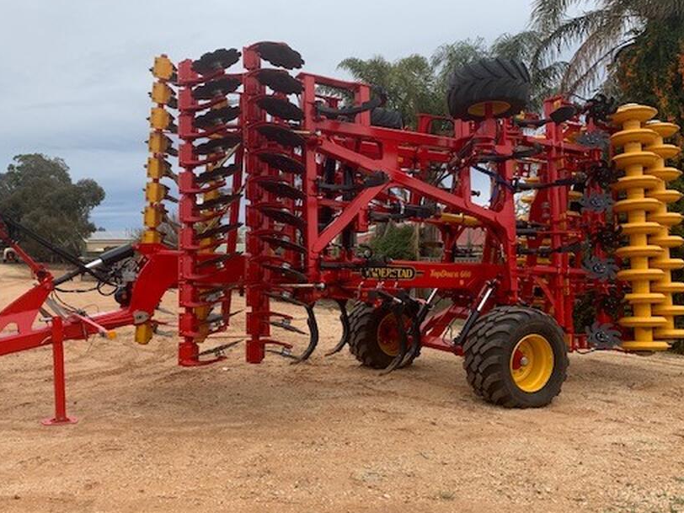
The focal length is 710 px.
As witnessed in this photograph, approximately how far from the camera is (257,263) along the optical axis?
6.30 m

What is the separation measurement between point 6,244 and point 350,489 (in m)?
3.66

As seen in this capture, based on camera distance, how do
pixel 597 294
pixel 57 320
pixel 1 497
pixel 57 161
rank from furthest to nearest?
pixel 57 161, pixel 597 294, pixel 57 320, pixel 1 497

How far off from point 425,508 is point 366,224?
323 cm

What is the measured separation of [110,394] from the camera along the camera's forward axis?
22.9 ft

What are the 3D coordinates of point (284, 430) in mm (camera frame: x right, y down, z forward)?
(-453, 1369, 5494)

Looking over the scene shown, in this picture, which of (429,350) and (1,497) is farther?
(429,350)

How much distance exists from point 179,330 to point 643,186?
4.99 metres

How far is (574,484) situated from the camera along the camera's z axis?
438 centimetres

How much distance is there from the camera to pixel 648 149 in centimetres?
781

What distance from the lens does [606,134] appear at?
314 inches

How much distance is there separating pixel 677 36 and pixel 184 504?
12.8 meters

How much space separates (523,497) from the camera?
13.5ft

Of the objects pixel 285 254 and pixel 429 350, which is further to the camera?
pixel 429 350

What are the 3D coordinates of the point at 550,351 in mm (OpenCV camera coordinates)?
(1963, 900, 6744)

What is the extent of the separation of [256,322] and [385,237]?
1812cm

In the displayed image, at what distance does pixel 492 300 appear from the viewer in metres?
7.42

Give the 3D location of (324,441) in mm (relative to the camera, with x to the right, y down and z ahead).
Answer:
(-128, 1369, 5181)

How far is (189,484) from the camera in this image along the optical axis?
4.13 metres

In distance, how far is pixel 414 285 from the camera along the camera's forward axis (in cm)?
699

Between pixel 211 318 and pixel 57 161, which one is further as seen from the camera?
pixel 57 161

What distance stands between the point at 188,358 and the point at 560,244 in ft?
13.6

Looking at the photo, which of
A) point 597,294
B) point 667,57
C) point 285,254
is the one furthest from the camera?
point 667,57
